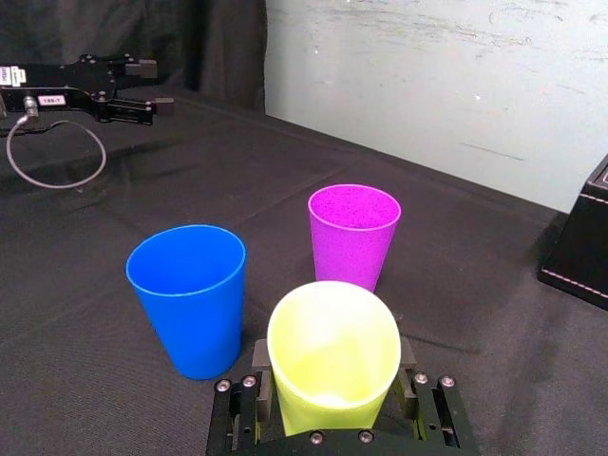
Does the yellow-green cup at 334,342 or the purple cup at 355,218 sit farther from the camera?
It would be the purple cup.
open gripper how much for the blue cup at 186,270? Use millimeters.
About 55 mm, judging by the image.
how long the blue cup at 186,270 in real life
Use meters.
About 0.090 m.
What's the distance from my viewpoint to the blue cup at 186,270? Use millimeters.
245 mm from the camera.
